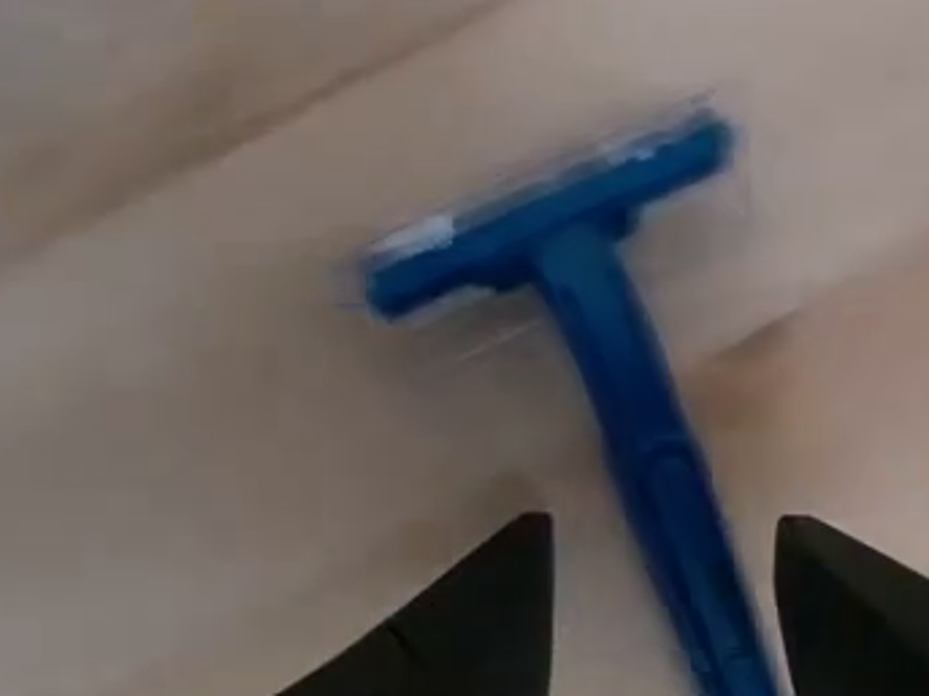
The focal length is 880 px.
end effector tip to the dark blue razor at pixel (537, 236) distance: 0.043 meters
